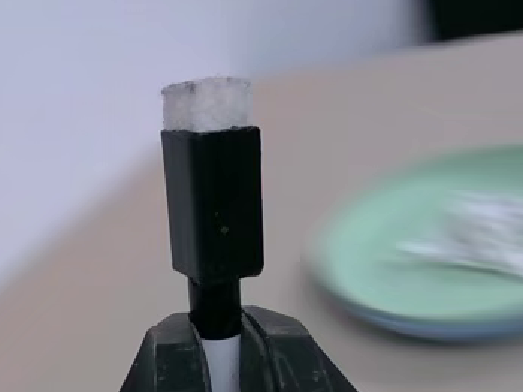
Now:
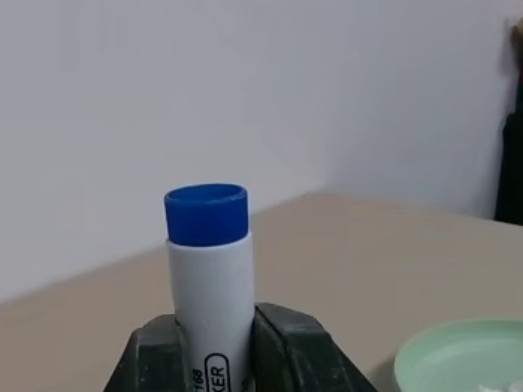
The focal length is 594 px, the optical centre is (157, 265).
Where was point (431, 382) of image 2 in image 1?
[367, 250]
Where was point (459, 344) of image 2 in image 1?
[389, 200]
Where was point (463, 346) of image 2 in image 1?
[393, 200]
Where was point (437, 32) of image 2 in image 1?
out of view
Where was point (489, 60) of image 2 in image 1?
out of view
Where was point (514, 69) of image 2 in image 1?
out of view
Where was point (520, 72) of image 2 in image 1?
out of view
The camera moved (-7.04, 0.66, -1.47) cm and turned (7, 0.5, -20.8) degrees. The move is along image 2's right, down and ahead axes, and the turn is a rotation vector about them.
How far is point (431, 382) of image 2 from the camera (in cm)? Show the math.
In image 1: (367, 250)
Lens distortion: small
Corrected for the turn = (367, 250) rotated by (-7, -0.5, 20.8) degrees = (342, 397)
Shift in x = 342 - 431 = -89 px
Pixels from centre = 342 - 157 = 185 px
Depth = (focal length * move right - pixels from centre * move ahead) / shift = (594 * (-7.04) - 185 * (-1.47)) / (-89) = (-4181.76 - (-271.95)) / (-89) = -3909.81 / (-89) = 43.9 cm
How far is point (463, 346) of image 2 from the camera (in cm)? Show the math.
In image 1: (393, 200)
Lens distortion: small
Corrected for the turn = (393, 200) rotated by (-7, -0.5, 20.8) degrees = (382, 358)
Shift in x = 382 - 463 = -81 px
Pixels from centre = 382 - 157 = 225 px
Depth = (focal length * move right - pixels from centre * move ahead) / shift = (594 * (-7.04) - 225 * (-1.47)) / (-81) = (-4181.76 - (-330.75)) / (-81) = -3851.01 / (-81) = 47.5 cm
